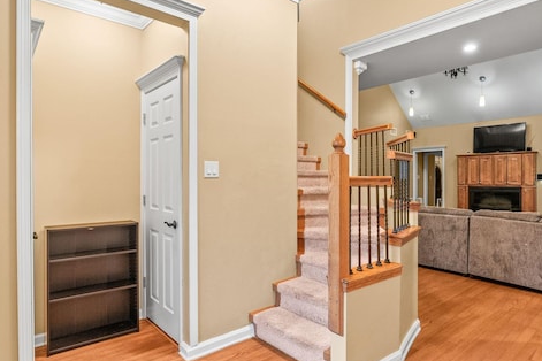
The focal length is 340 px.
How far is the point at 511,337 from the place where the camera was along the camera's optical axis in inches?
107

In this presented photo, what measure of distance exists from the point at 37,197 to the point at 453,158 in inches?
356

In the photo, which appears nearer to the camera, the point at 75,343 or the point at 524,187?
the point at 75,343

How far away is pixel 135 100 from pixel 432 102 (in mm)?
7555

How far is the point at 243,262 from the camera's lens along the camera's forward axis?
111 inches

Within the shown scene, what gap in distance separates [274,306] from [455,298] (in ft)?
7.03

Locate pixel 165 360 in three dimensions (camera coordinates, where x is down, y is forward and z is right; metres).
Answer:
(1.30, 2.55, -0.76)

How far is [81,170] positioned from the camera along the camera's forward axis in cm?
312

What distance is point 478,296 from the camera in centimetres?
371

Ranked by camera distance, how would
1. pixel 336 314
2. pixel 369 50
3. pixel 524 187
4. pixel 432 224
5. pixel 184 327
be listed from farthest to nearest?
pixel 524 187
pixel 432 224
pixel 369 50
pixel 184 327
pixel 336 314

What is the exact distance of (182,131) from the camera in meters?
2.64

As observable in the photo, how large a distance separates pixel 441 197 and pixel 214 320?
8.23 metres

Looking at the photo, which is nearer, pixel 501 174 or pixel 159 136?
pixel 159 136

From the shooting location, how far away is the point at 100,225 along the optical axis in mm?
3062

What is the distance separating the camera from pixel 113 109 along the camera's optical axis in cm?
329

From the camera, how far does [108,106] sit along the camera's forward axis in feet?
10.7

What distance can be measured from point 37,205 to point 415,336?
130 inches

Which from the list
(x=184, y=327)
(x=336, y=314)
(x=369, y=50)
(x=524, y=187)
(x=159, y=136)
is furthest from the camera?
(x=524, y=187)

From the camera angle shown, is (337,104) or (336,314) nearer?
(336,314)

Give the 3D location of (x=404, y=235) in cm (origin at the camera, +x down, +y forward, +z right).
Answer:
(40, 246, 99)

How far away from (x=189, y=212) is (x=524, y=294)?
150 inches

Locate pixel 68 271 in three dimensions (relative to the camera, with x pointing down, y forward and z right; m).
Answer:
(0.78, 3.06, -1.70)

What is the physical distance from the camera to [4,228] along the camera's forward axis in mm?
1899
